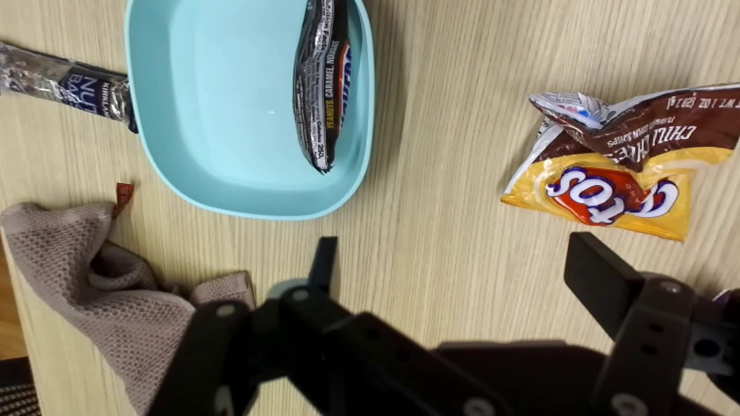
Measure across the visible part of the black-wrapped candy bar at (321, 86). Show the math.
Actual span ~ 3.7 cm
Edges: (293, 85), (348, 88)
Span in pixels = sqrt((348 - 293)**2 + (88 - 85)**2) = 55 px
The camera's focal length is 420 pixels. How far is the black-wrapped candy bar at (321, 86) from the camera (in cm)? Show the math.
Distance = focal length * actual span / span in pixels = 420 * 3.7 / 55 = 28.3 cm
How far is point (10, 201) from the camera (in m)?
0.431
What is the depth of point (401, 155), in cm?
32.1
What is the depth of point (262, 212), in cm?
33.9
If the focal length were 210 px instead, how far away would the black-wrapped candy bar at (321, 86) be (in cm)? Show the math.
Distance = focal length * actual span / span in pixels = 210 * 3.7 / 55 = 14.1 cm
